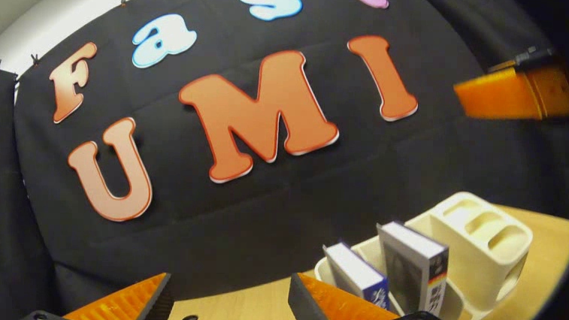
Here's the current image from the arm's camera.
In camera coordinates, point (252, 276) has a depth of 0.677 m.
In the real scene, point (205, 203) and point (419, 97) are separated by 0.778 m, point to point.
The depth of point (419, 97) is 0.686 m.
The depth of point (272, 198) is 0.661 m.
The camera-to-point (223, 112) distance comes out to 0.622 m.
